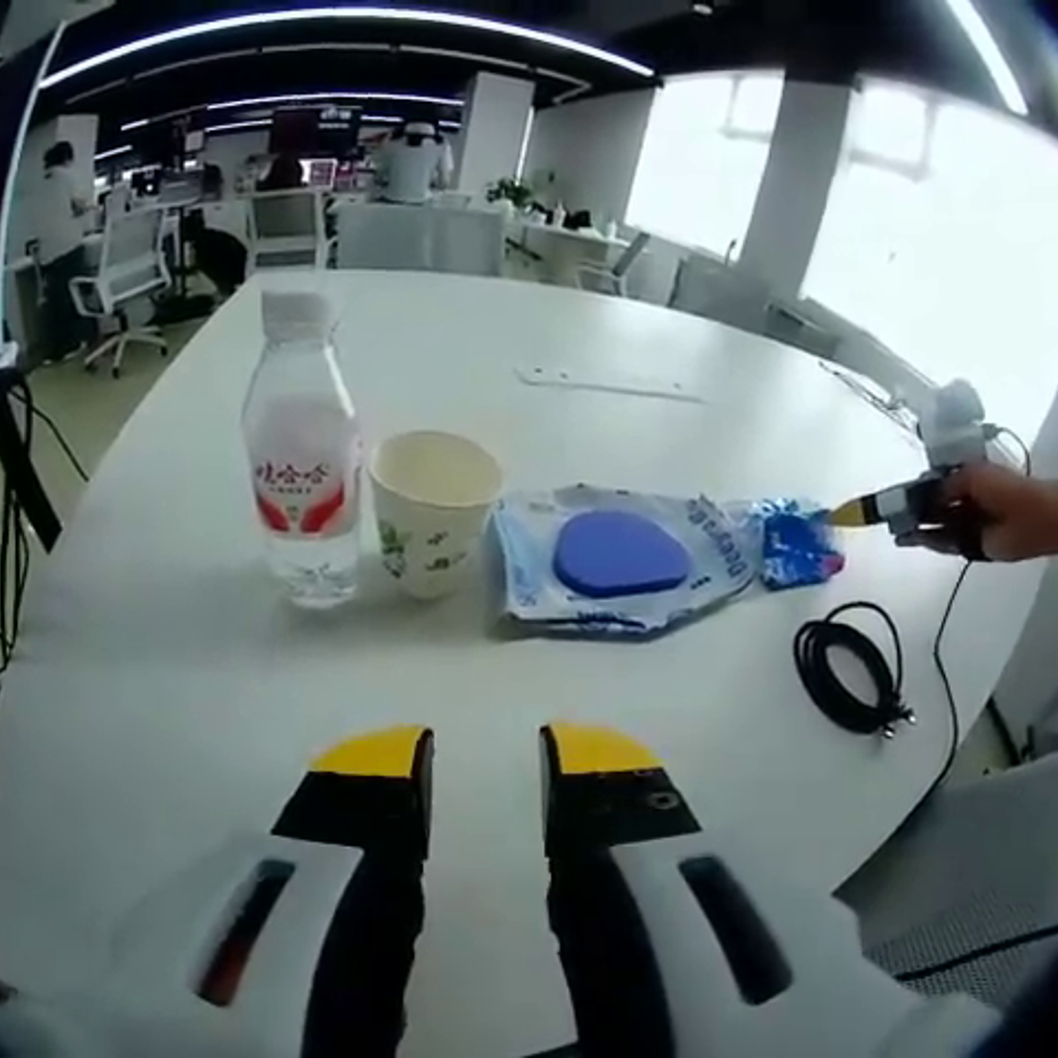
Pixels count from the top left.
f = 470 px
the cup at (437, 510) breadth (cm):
5.9
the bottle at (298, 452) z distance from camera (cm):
18.5
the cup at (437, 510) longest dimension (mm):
90
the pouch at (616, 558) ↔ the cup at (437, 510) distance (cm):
15.0
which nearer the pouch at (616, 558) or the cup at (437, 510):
cup
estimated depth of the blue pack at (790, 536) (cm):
36.3
